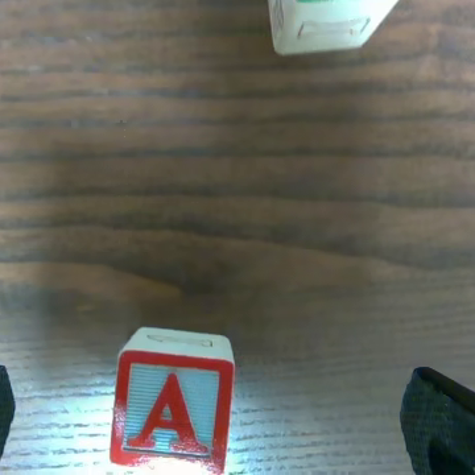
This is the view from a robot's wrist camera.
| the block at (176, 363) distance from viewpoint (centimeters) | 11 |
